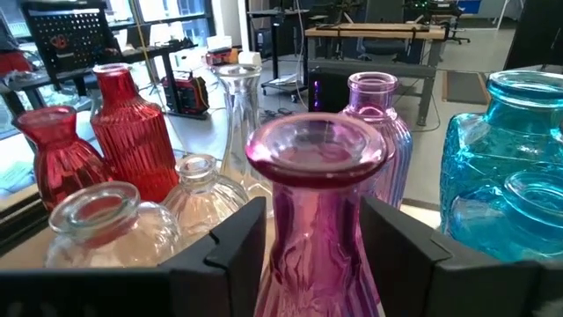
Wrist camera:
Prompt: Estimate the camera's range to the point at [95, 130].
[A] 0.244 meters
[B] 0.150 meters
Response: A

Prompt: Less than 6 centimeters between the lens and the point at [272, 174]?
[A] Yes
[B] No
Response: B

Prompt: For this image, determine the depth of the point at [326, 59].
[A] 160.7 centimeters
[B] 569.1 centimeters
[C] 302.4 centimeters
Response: C

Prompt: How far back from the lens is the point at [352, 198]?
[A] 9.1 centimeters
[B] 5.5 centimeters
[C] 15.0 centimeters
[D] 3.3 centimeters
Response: A

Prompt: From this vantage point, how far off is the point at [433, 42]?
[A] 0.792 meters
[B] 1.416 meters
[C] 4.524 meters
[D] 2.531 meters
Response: D

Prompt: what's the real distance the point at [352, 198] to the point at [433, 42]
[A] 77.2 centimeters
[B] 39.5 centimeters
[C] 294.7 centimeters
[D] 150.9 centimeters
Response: C

